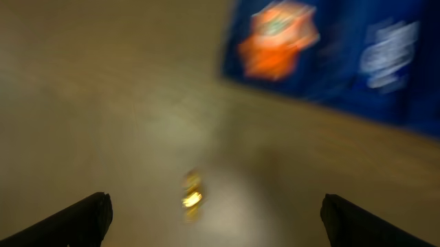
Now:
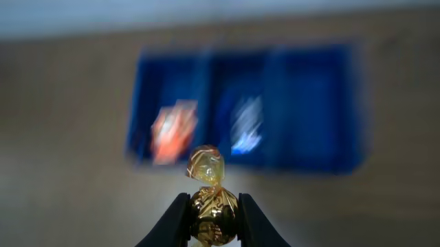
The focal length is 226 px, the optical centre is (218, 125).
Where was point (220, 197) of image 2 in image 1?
moved
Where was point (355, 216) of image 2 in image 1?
out of view
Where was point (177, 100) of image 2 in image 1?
out of view
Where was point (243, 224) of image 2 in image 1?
on the gripper
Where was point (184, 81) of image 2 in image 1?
out of view
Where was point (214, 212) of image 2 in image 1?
moved
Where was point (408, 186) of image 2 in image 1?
out of view
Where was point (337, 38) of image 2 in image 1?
out of view
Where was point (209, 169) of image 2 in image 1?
moved
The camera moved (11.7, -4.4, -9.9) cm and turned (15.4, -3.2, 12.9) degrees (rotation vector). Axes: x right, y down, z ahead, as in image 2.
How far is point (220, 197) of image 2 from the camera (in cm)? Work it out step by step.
Same point in image 1: it moved, so can't triangulate
Depth ≈ 8.5 cm
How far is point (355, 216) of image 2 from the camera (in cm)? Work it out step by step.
Same point in image 1: out of view, so can't triangulate
Depth ≈ 30.6 cm
